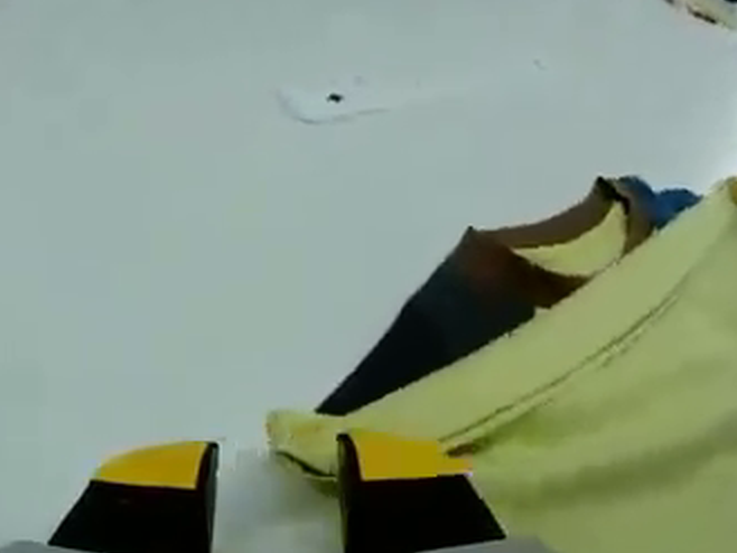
Prompt: I need the actual distance from the point at 95,368 to the point at 258,117, not the on-screen one. Measure in metres.
Response: Approximately 0.188 m.

Prompt: Of the point at 540,238 and the point at 95,368, is the latter farther from the camera? Reply YES or NO.
Response: NO.

Prompt: I want to know how far the point at 204,285 is from the point at 86,263. Measure in metres.
Response: Approximately 0.060 m.

Prompt: Give an estimate of the distance between the point at 540,238 and the point at 588,471. Measure in metres.
Response: Approximately 0.122 m.

